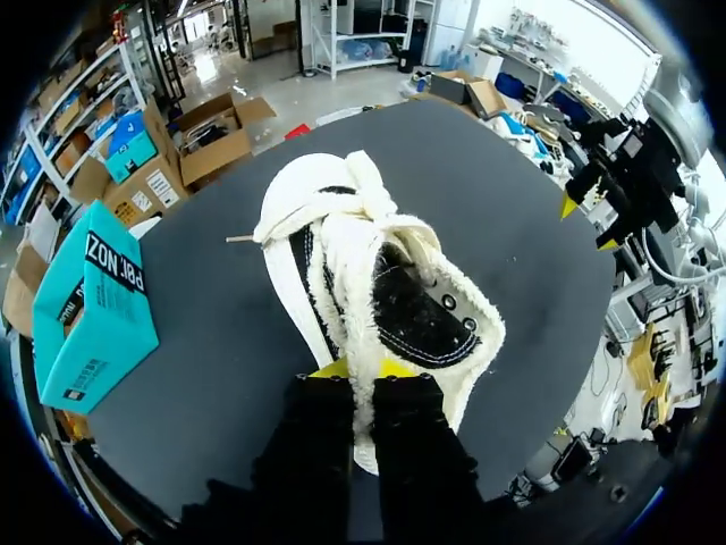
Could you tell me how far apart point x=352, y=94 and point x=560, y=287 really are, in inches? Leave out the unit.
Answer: 98.6
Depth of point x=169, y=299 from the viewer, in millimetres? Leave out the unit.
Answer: 270
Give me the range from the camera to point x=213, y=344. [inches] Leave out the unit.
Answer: 9.8
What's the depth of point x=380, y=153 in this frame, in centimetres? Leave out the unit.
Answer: 40.7
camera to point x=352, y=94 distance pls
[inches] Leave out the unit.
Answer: 78.4
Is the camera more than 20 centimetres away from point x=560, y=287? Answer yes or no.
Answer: yes
